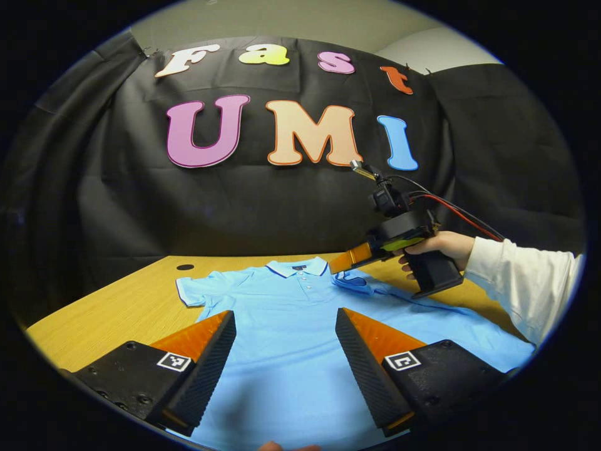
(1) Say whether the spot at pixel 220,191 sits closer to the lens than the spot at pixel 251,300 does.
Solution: No.
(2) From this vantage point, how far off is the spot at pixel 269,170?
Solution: Approximately 624 millimetres.
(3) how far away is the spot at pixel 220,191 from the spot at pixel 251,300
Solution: Approximately 432 millimetres.
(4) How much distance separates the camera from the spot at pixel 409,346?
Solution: Approximately 79 millimetres.
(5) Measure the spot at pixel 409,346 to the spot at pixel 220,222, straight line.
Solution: Approximately 631 millimetres.
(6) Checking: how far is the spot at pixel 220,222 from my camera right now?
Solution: Approximately 614 millimetres.
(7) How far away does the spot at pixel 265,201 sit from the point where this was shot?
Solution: Approximately 632 millimetres.
